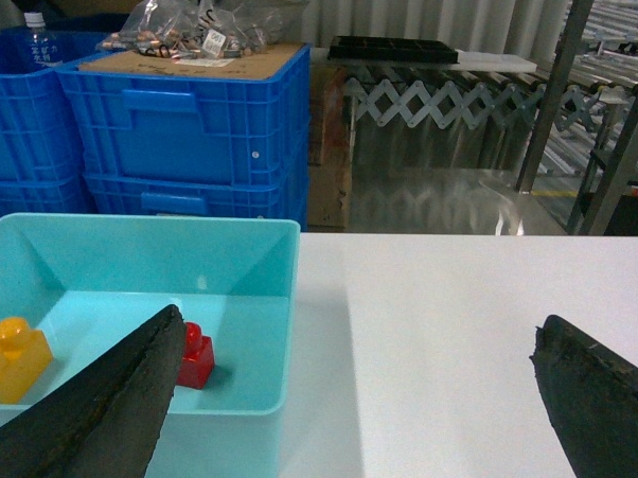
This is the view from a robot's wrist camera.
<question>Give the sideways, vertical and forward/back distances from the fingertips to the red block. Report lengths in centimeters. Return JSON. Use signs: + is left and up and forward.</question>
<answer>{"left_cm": 11.1, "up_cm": -20.9, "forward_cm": 18.0}</answer>
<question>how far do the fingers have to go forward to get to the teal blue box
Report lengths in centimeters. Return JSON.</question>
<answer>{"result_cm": 31.4}</answer>
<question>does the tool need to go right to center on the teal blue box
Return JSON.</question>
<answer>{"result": false}</answer>
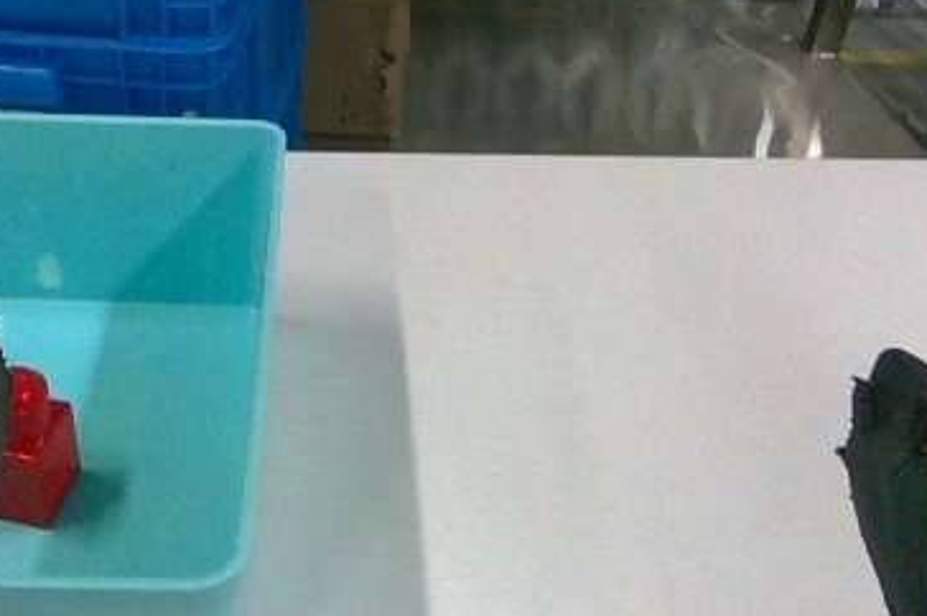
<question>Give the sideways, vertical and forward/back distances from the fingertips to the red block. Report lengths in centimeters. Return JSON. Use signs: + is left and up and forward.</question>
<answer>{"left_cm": 11.1, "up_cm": -20.9, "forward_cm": 18.0}</answer>
